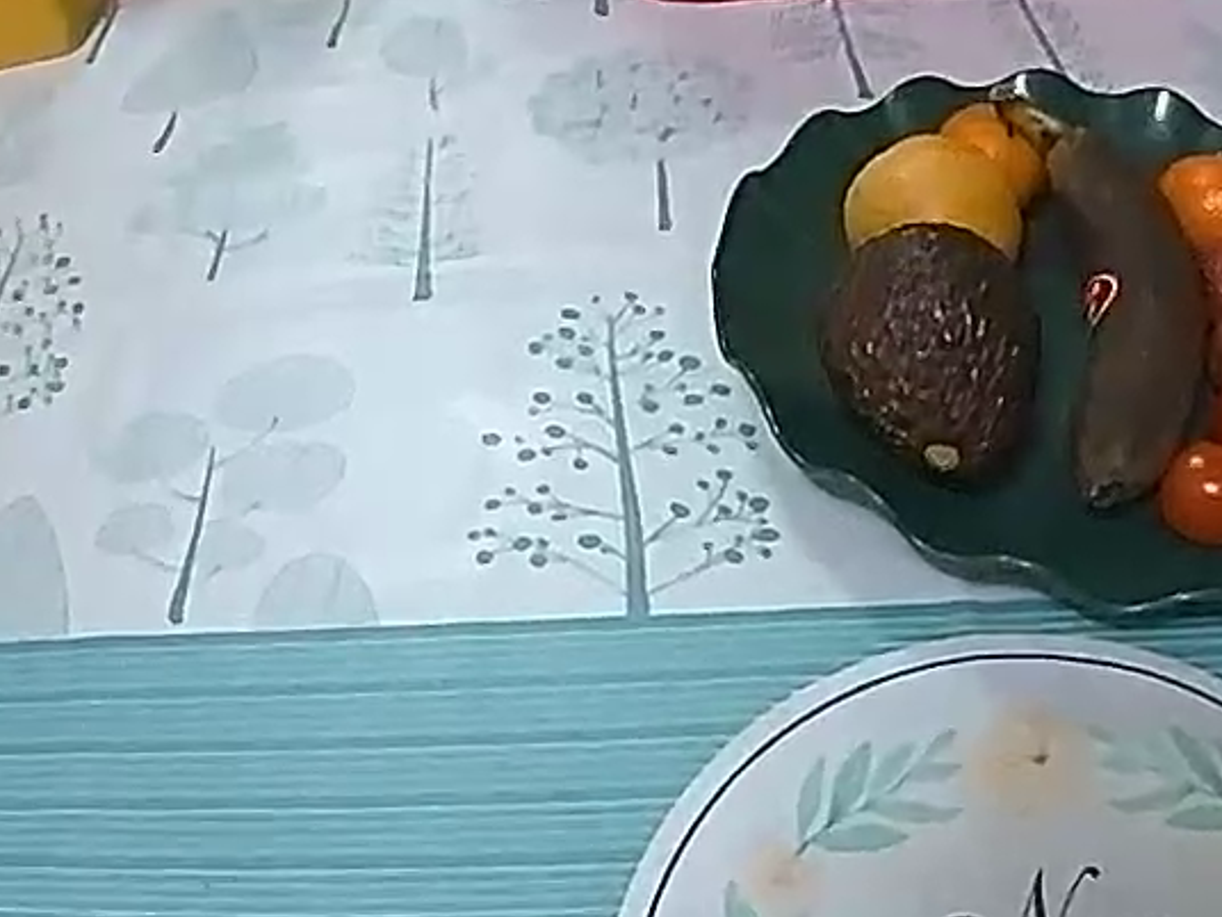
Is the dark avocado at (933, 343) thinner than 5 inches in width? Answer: yep
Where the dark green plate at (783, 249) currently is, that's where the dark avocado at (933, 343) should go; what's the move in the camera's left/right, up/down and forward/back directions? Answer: 1.3 inches to the left, 1.8 inches up, 2.9 inches forward
